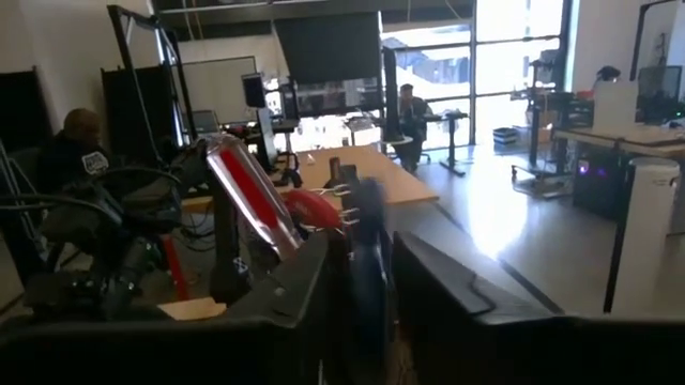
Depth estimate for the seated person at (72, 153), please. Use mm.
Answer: 2451 millimeters
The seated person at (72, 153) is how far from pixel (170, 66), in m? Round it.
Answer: 0.94 meters
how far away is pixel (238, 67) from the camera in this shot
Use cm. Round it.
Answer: 441 centimeters
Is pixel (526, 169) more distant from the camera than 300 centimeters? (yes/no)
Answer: yes
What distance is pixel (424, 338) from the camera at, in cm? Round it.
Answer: 8 centimeters
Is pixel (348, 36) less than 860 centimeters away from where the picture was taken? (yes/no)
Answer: yes
